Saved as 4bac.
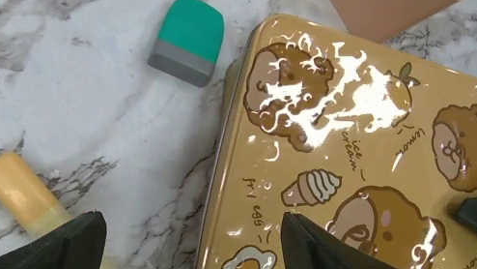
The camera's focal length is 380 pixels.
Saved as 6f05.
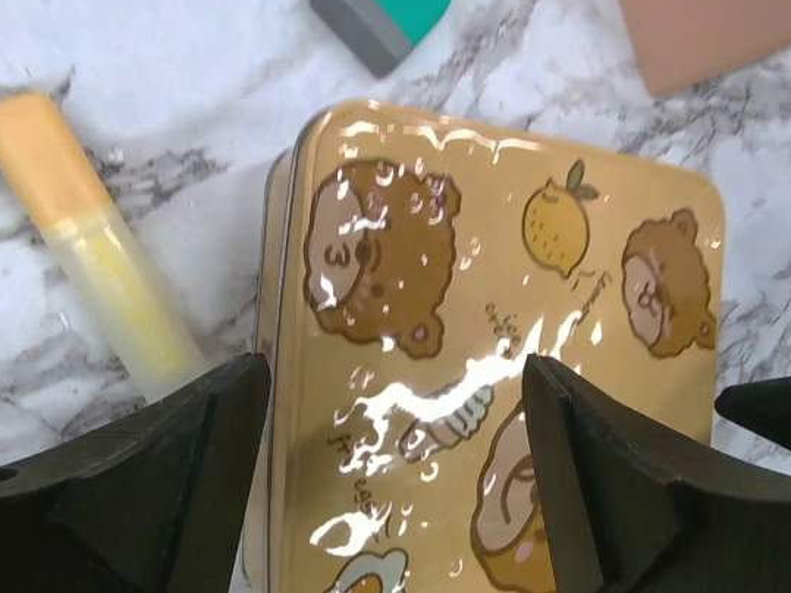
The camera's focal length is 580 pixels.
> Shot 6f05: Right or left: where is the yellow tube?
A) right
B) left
B)
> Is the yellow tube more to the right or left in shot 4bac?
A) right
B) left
B)
